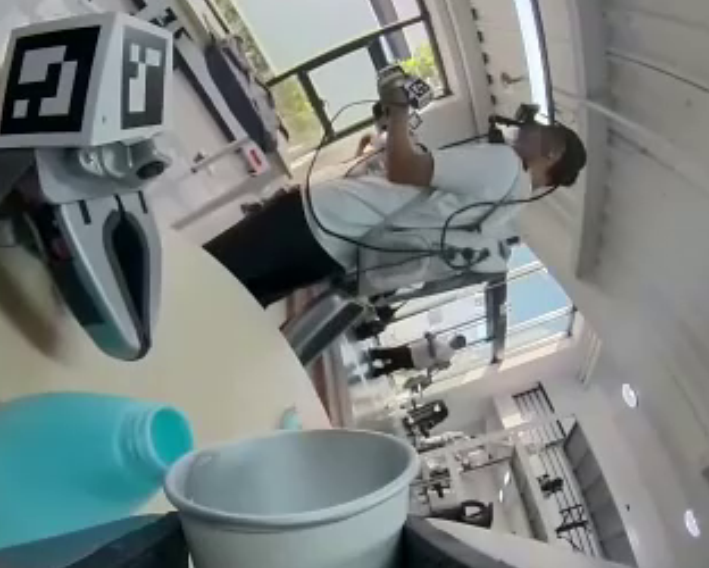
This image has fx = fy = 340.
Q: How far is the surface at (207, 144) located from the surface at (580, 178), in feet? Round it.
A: 10 ft
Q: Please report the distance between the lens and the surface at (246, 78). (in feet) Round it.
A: 5 ft
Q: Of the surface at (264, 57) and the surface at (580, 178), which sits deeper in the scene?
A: the surface at (264, 57)
